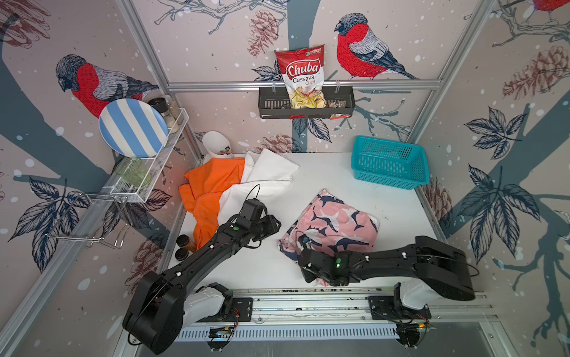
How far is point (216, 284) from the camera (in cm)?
68.6
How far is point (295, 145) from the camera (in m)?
1.249
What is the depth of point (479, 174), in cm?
78.8
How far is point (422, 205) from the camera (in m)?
1.040
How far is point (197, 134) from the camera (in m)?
1.176
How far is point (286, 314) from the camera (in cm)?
74.3
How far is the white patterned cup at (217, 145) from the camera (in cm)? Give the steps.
Endpoints: (209, 153), (225, 137)
Physical size ~ 12.1 cm
Apparent size = sqrt((225 - 209)**2 + (153 - 137)**2) = 23 px
Focal length ~ 220 px
Distance from the camera = focal length * physical size / apparent size = 220 * 12.1 / 23 = 115.7 cm
